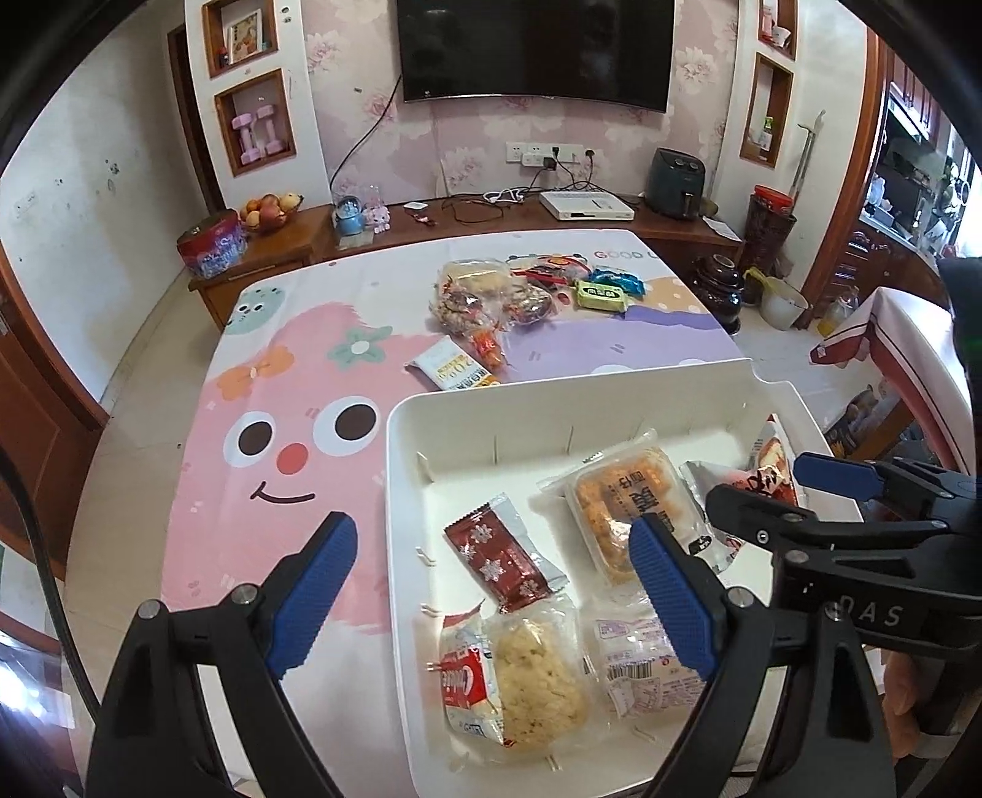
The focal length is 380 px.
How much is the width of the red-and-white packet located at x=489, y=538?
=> About 45 mm.
